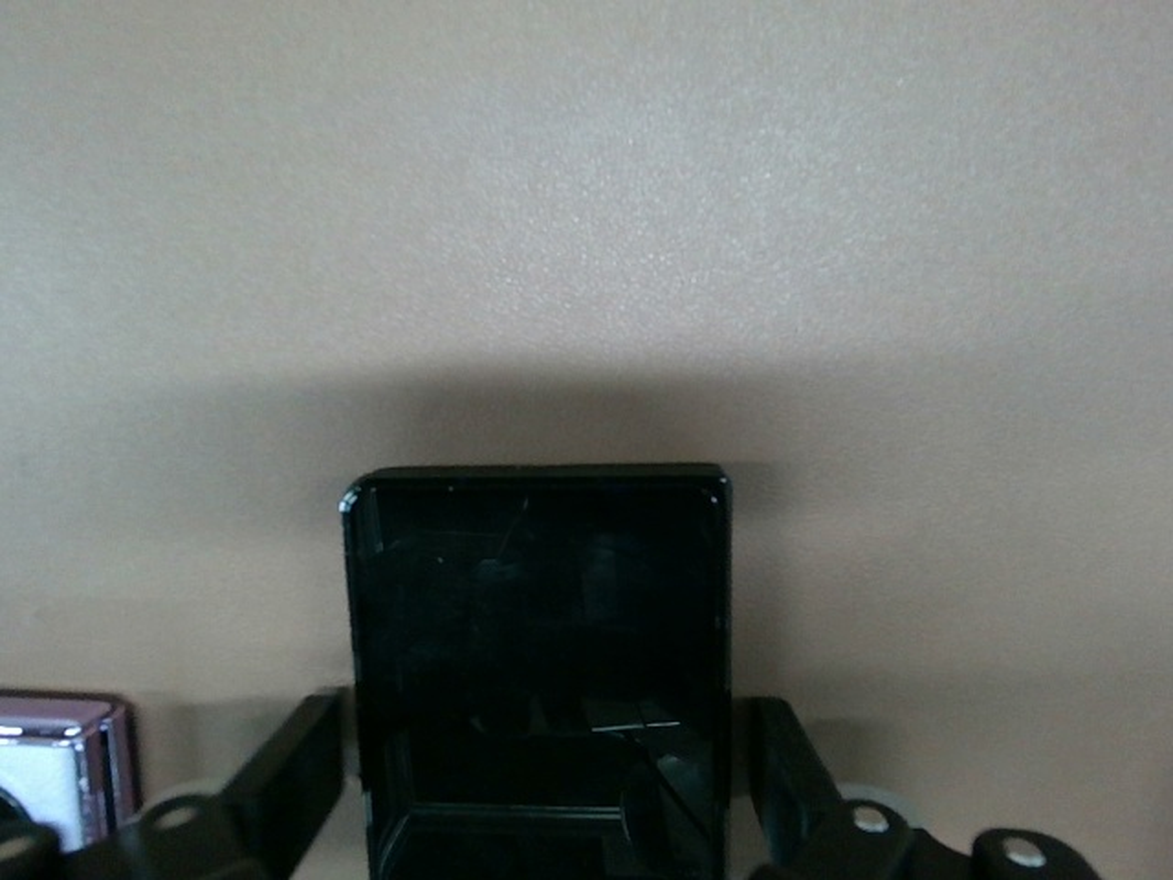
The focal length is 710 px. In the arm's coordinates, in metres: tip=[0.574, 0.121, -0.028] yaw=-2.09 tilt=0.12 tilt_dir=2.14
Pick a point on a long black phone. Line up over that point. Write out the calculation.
Long black phone: pixel (534, 626)
Where the gripper would land: (547, 716)
Error right in the picture ≈ 0.002 m
Error up in the picture ≈ 0.037 m
Picture right, in the arm's axes = (cos(yaw), sin(yaw)) = (cos(-2.09), sin(-2.09)) = (-0.496, -0.868)
Picture up, in the arm's axes = (-sin(yaw), cos(yaw)) = (0.868, -0.496)
Move = error right × picture right + error up × picture up = 0.002 × (-0.496, -0.868) + 0.037 × (0.868, -0.496) = (0.031, -0.020) m
Goal = tip + move = (0.574, 0.121) + (0.031, -0.020) = (0.605, 0.101) m
Distance to move = √(0.031² + (-0.020)²) = 0.037 m
Lined up before moving (within 0.02 m)? 0.037 ≥ 0.02, so no
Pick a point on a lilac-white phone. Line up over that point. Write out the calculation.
Lilac-white phone: pixel (65, 763)
Where the gripper would land: (547, 716)
Error right in the picture ≈ -0.093 m
Error up in the picture ≈ 0.006 m, after correcting for the viewing angle (in raw pixels, the point is below the landing spot)
Picture right, in the arm's axes = (cos(yaw), sin(yaw)) = (cos(-2.09), sin(-2.09)) = (-0.496, -0.868)
Picture up, in the arm's axes = (-sin(yaw), cos(yaw)) = (0.868, -0.496)
Move = error right × picture right + error up × picture up = -0.093 × (-0.496, -0.868) + 0.006 × (0.868, -0.496) = (0.051, 0.078) m
Goal = tip + move = (0.574, 0.121) + (0.051, 0.078) = (0.625, 0.199) m
Distance to move = √(0.051² + 0.078²) = 0.093 m
Lined up before moving (within 0.02 m)? 0.093 ≥ 0.02, so no
